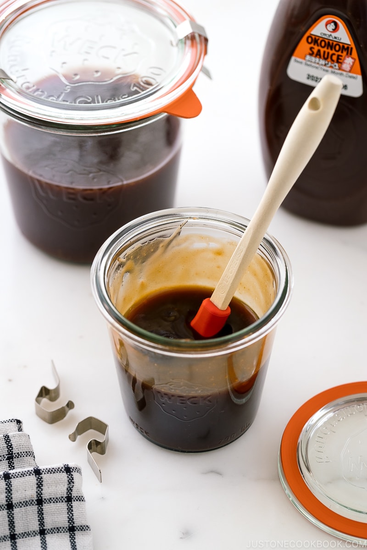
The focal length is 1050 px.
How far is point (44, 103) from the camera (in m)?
0.51
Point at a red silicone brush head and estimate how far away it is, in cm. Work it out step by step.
Location: (209, 319)
Opposite edges: (197, 332), (228, 305)
Apparent span = √((228 - 197)² + (332 - 305)²) = 41 px
Real span ≈ 1.9 cm
Distance = focal length · real span / apparent span = 1050 · 1.9 / 41 = 48.7 cm
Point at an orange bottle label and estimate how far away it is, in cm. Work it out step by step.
Location: (327, 56)
Opposite edges: (304, 34), (363, 90)
Apparent span = √((363 - 304)² + (90 - 34)²) = 81 px
Real span ≈ 4.2 cm
Distance = focal length · real span / apparent span = 1050 · 4.2 / 81 = 54.4 cm
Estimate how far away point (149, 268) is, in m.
0.52
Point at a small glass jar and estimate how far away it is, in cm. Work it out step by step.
Location: (188, 368)
Opposite edges: (179, 209), (200, 450)
Apparent span = √((200 - 179)² + (450 - 209)²) = 242 px
Real span ≈ 11.1 cm
Distance = focal length · real span / apparent span = 1050 · 11.1 / 242 = 48.2 cm
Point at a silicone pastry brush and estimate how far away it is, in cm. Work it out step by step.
Location: (272, 200)
Opposite edges: (202, 334), (334, 77)
Apparent span = √((334 - 202)² + (334 - 77)²) = 289 px
Real span ≈ 11.8 cm
Distance = focal length · real span / apparent span = 1050 · 11.8 / 289 = 42.9 cm
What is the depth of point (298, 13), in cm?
54.1
